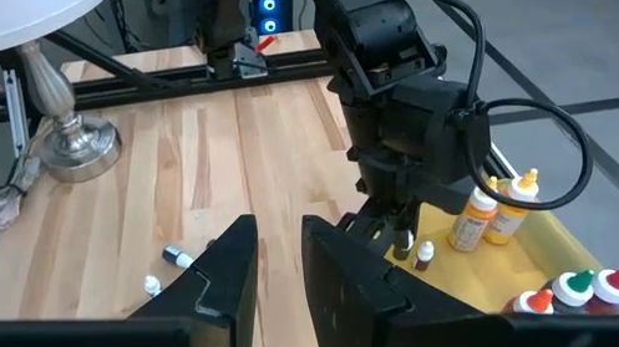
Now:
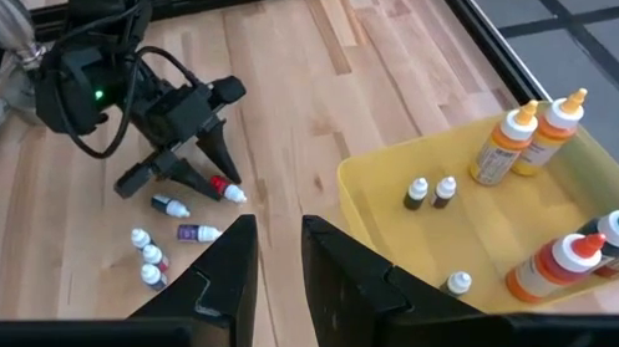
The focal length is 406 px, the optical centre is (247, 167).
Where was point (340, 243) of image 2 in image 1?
on the gripper
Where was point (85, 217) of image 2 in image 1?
[102, 264]
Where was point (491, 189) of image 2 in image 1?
[467, 255]
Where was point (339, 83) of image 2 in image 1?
[334, 158]
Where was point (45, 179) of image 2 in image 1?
[69, 230]
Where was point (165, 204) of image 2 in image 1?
[175, 256]
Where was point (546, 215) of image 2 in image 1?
[516, 280]
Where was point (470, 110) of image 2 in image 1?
hidden
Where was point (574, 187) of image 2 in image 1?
[541, 256]
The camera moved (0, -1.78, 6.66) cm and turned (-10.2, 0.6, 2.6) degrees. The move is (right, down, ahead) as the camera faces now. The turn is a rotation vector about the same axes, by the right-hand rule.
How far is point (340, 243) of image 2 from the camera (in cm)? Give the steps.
In image 1: it moves with the camera, so can't triangulate
Depth ≈ 8.8 cm
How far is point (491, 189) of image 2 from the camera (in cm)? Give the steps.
In image 1: (467, 255)
Lens distortion: small
Without the rotation = (467, 255) rotated by (10.2, -0.6, -2.6) degrees = (459, 171)
Shift in x = 459 - 491 = -32 px
Pixels from centre = 459 - 247 = 212 px
Depth = (focal length × move right - pixels from centre × move ahead) / shift = (406 × 0 - 212 × 6.66) / (-32) = (0 - 1411.92) / (-32) = -1411.92 / (-32) = 44.1 cm
